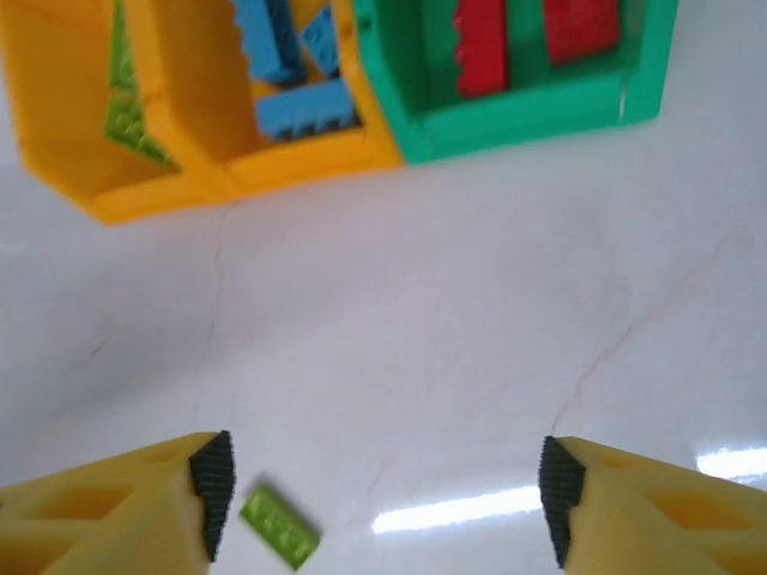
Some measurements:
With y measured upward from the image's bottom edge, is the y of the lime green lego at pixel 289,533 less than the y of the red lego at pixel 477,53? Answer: yes
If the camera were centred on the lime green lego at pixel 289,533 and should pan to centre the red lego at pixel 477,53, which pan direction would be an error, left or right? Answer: left
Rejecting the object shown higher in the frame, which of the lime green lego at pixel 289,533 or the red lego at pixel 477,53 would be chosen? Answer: the lime green lego
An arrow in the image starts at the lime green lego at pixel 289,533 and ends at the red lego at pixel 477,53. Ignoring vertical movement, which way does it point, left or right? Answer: right
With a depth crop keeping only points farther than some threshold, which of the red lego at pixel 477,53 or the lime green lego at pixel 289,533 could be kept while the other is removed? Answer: the lime green lego
